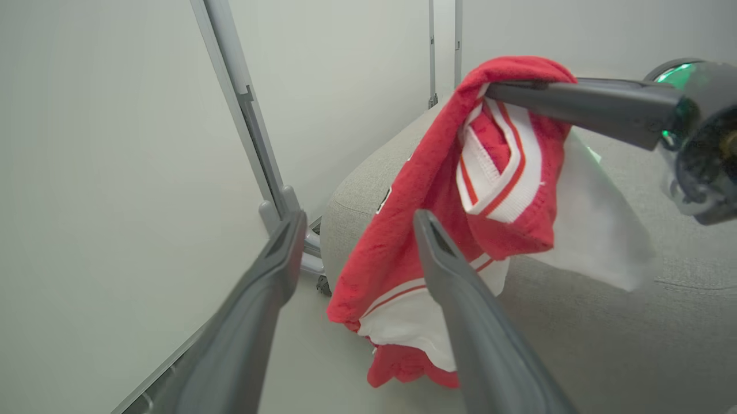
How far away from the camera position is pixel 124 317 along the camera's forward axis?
471 millimetres

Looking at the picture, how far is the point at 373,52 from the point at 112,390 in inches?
43.53

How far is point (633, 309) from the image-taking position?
25.8 centimetres

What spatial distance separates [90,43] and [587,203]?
607 mm

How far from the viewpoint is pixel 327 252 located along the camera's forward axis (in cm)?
49.3

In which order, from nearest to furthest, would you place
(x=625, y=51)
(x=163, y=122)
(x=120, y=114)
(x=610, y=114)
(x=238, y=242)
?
(x=610, y=114), (x=120, y=114), (x=163, y=122), (x=238, y=242), (x=625, y=51)

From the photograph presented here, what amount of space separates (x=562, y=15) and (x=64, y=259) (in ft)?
5.24

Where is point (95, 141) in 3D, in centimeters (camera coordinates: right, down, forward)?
(-41.2, -8.6, 40.3)

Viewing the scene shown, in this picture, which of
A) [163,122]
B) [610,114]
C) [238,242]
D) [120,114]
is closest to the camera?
[610,114]

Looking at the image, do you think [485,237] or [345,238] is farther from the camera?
[345,238]

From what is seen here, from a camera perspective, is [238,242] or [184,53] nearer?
[184,53]

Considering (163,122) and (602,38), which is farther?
(602,38)

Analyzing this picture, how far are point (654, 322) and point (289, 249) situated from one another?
349mm

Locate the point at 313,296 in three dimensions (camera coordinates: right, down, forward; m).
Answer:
(-0.145, 0.256, 0.729)

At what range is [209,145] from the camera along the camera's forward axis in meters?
0.56

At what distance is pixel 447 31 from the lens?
1390mm

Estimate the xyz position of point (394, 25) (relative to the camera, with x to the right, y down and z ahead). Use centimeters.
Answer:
(9.7, -66.8, 107.3)

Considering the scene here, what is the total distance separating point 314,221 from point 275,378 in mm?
431

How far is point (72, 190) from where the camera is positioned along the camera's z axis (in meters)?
0.39

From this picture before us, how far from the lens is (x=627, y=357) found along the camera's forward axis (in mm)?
268

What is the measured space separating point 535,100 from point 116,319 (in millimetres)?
660

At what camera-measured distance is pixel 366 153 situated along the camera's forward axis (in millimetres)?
1064

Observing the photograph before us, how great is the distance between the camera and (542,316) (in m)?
0.30
